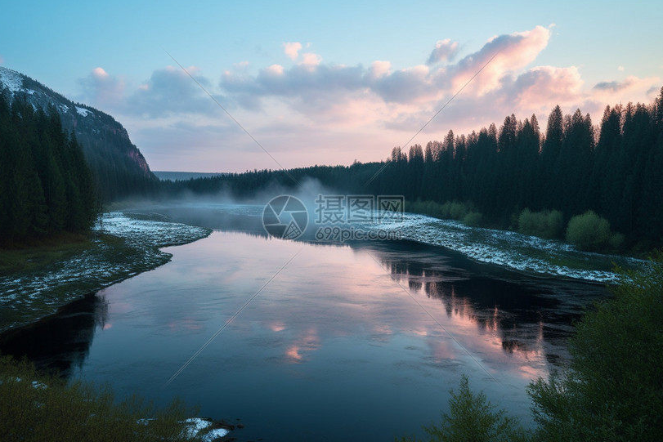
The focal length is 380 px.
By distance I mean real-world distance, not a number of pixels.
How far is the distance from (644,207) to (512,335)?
128ft

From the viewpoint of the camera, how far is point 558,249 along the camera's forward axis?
162 ft

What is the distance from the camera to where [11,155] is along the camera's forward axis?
4413 cm

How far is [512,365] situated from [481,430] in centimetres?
1012

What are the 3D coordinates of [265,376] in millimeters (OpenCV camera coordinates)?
(-2883, 6766, 16739)

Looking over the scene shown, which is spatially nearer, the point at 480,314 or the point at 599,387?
the point at 599,387

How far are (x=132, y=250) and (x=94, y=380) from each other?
31903 millimetres

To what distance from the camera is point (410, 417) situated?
13.7 meters

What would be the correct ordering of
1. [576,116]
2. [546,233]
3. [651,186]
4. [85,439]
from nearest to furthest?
[85,439] < [651,186] < [546,233] < [576,116]

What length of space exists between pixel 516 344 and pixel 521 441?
12.2m

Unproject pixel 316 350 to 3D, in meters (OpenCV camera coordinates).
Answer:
(-0.75, 6.64, 19.61)

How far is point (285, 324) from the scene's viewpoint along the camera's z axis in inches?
921

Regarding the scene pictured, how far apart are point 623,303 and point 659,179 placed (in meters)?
46.5

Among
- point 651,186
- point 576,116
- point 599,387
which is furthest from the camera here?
point 576,116

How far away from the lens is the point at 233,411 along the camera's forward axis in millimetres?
13961

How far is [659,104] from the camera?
53.7m

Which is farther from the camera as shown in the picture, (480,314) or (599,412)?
(480,314)

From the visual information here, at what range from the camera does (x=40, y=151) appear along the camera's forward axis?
50222 millimetres

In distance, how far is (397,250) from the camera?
53.7m

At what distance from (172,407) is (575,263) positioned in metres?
39.8

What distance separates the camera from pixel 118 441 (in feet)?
28.8

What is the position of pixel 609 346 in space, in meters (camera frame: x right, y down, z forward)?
(8.15, 3.70, 11.24)

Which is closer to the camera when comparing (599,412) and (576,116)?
(599,412)
